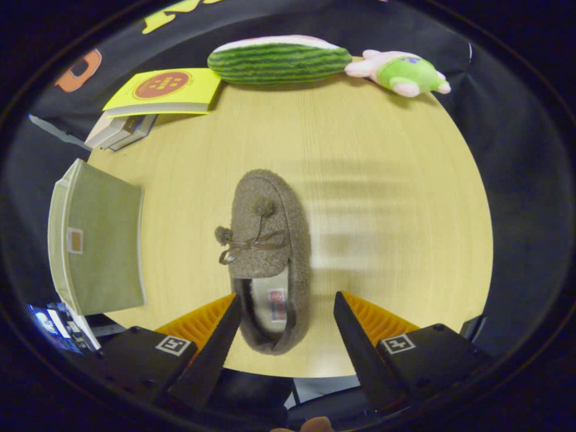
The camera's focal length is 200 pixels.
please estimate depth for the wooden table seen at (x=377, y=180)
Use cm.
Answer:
25.5 centimeters
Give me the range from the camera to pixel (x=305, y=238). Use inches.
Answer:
9.9 inches
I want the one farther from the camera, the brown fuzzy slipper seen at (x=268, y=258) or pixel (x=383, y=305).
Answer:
pixel (x=383, y=305)
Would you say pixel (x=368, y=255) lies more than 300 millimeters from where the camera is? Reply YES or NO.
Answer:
NO
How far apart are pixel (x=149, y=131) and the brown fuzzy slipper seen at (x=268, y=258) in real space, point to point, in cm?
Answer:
50.5 centimeters
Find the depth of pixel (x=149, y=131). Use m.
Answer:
0.378 meters
